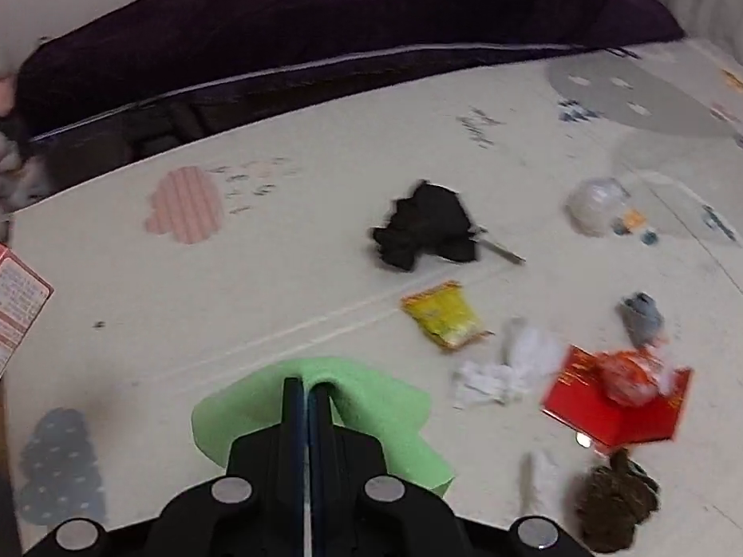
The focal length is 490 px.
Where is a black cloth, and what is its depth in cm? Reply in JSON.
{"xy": [423, 229], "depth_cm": 50.4}
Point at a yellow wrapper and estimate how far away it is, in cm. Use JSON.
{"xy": [443, 313], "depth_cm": 47.4}
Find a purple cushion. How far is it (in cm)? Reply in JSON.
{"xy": [343, 5], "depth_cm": 72.7}
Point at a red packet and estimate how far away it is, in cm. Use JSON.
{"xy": [613, 412], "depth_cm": 40.5}
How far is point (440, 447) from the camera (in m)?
0.42
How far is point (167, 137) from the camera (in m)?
0.76
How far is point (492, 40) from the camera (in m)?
0.82
